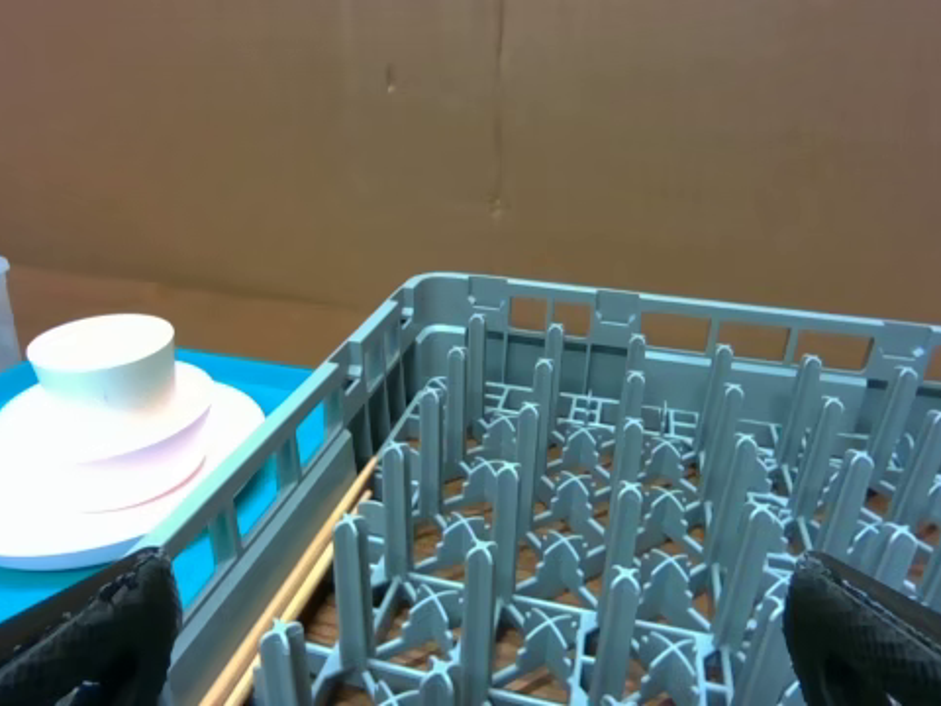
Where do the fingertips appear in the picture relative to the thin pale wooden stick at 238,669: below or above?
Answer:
above
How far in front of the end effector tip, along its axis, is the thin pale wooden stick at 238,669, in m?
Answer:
0.104 m
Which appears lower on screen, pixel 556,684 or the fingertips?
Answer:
pixel 556,684
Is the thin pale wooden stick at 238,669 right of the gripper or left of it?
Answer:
left
